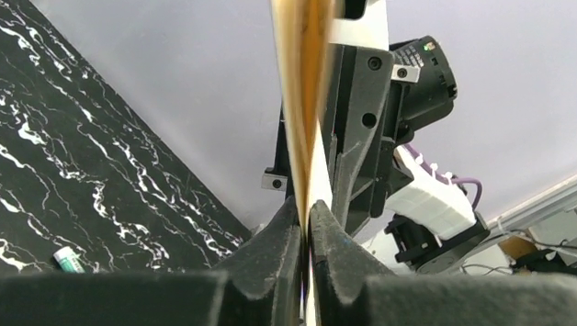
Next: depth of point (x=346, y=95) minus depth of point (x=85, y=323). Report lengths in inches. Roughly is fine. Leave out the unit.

7

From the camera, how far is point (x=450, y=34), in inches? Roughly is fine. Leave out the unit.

27

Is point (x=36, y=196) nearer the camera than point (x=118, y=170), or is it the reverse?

point (x=36, y=196)

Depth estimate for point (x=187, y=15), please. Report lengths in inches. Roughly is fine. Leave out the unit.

31

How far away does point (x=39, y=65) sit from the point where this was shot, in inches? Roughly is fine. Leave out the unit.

28

